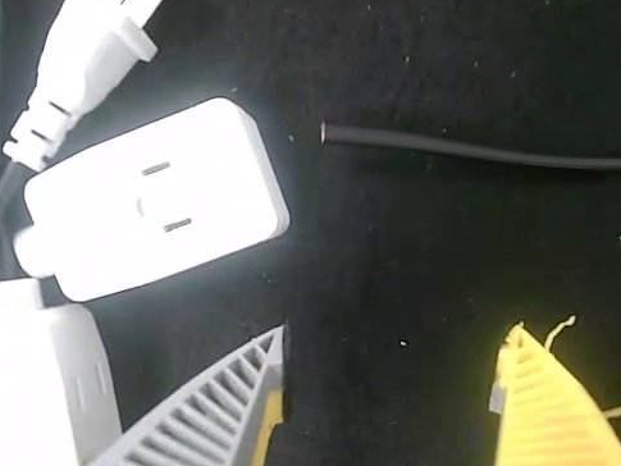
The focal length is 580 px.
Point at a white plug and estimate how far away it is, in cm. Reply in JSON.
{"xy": [178, 193], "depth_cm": 12.0}
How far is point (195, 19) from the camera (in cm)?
13.9
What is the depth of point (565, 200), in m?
0.14
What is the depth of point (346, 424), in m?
0.15
